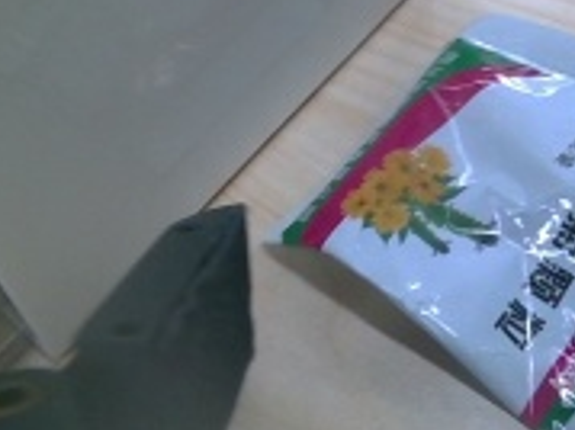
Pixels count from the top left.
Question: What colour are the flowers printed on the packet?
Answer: The printed flowers are yellow-orange.

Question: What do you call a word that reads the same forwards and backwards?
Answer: A palindrome

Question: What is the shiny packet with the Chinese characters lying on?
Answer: The packet is lying on a pale, wood-grained surface.

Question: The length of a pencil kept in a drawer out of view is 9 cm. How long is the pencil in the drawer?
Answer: 9 cm

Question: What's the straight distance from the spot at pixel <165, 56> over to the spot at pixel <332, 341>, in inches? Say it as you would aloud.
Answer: Two inches.

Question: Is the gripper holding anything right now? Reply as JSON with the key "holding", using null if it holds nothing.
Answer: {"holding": null}

